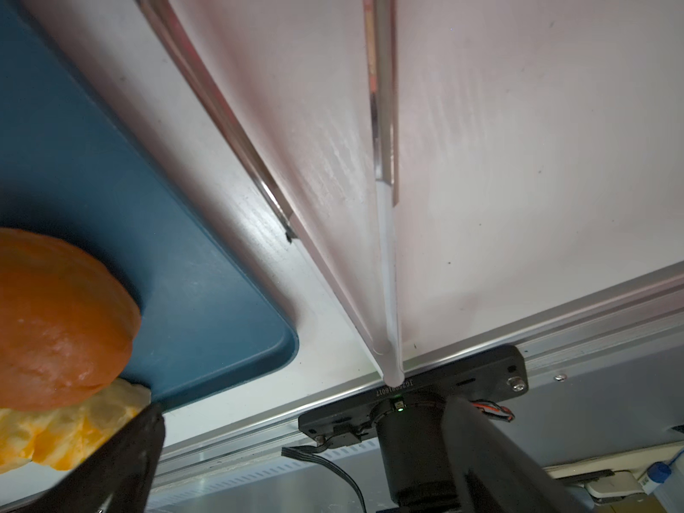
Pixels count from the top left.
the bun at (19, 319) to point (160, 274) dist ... 0.059 m
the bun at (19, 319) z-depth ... 0.098 m
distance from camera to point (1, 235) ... 0.103 m
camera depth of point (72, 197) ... 0.117 m
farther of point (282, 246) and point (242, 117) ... point (282, 246)
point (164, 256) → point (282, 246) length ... 0.063 m
